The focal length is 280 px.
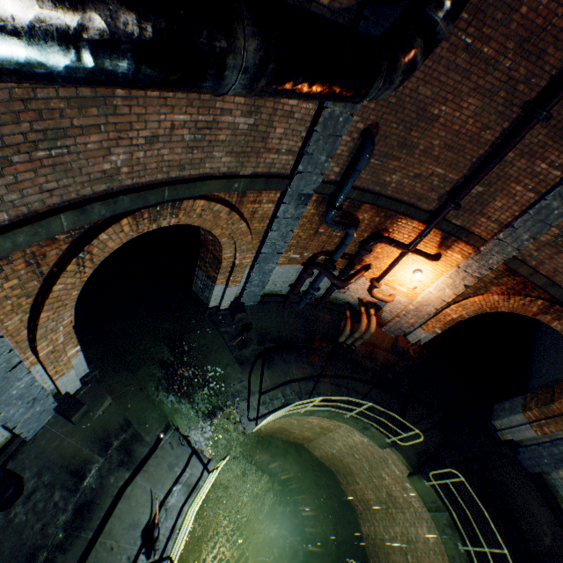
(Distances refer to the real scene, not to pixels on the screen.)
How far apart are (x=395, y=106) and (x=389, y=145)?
0.74m

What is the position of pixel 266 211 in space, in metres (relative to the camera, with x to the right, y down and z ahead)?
(-0.32, -1.53, 6.16)

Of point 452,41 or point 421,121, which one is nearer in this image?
point 452,41

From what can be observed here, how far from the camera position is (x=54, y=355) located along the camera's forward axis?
15.4 ft

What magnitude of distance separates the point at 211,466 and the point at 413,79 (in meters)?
8.73

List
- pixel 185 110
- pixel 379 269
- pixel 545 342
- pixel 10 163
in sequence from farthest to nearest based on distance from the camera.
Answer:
pixel 545 342, pixel 379 269, pixel 185 110, pixel 10 163

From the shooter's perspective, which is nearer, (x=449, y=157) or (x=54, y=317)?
(x=54, y=317)

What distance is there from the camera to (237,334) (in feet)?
27.7

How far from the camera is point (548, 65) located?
4.78m

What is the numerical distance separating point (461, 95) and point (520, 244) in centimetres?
391

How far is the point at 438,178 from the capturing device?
250 inches

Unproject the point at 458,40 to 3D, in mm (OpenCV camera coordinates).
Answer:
(2807, -3823, 4457)

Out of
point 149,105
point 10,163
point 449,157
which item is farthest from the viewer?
point 449,157

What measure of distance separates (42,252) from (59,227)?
0.45m

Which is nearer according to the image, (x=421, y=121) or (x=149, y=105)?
(x=149, y=105)

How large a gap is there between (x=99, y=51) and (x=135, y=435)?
7062 mm

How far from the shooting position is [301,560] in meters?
14.0

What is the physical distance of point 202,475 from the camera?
6.22 metres

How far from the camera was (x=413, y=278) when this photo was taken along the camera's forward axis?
28.3 feet

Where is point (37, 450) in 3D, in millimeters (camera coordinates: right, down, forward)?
(-4576, 3175, 5277)

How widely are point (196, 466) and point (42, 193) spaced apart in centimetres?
609

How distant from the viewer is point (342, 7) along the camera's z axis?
369 cm

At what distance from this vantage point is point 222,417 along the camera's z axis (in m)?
7.41
